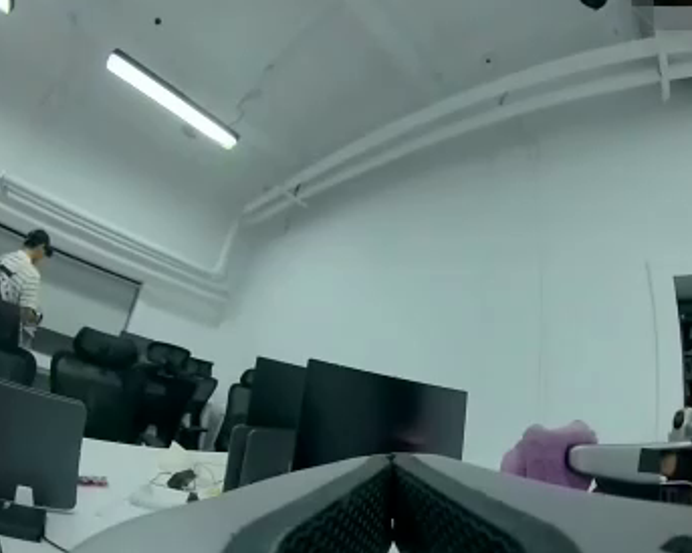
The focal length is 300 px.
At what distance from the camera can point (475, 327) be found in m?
1.522

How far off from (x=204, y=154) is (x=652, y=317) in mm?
4139

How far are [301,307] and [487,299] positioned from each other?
67.08 inches

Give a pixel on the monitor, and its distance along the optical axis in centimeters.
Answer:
(382, 414), 72.8 centimeters

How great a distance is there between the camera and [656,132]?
43.77 inches

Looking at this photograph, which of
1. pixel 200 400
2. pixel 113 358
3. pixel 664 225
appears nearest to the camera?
pixel 664 225

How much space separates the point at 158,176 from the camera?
132.57 inches

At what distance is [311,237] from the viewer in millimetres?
3147

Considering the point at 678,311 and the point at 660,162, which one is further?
the point at 660,162

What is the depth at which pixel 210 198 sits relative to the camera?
3819mm

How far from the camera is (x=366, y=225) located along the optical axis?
2.583m

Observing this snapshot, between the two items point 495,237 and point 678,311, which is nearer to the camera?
point 678,311

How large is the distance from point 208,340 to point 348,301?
92.00 inches

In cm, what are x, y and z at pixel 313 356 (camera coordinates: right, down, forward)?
(-26.7, 63.4, 239.6)

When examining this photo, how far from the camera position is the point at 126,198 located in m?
3.115

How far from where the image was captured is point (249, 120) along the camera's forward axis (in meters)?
2.932

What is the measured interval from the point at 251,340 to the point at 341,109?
2.447 m

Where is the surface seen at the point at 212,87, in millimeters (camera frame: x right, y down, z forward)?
(-1282, -1771, 2614)
